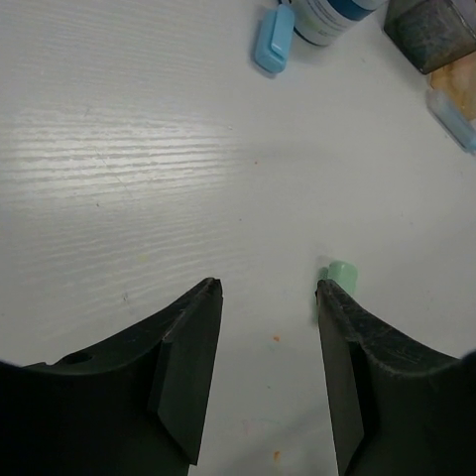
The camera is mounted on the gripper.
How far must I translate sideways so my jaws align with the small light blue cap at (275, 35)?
Right 1mm.
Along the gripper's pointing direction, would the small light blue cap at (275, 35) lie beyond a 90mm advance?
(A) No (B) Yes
B
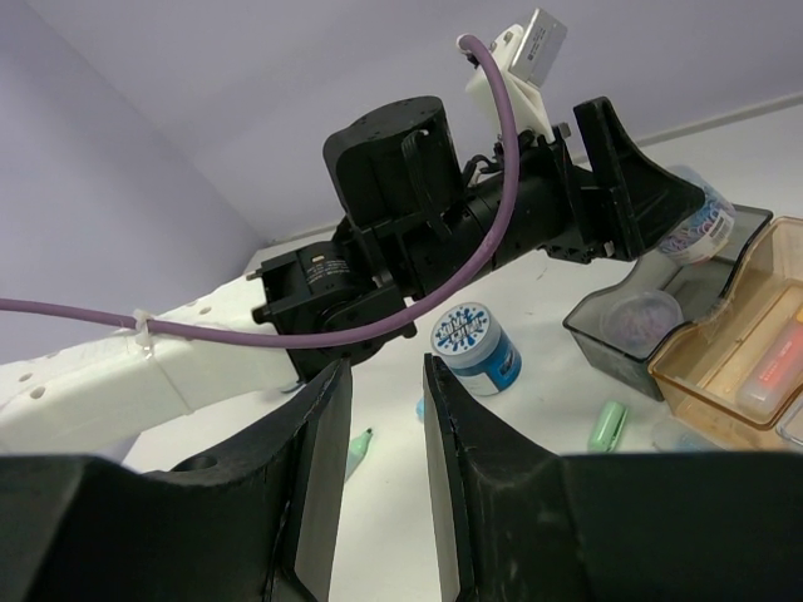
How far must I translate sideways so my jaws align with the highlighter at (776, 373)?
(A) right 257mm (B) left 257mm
A
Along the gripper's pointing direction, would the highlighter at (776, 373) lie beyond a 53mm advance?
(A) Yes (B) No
A
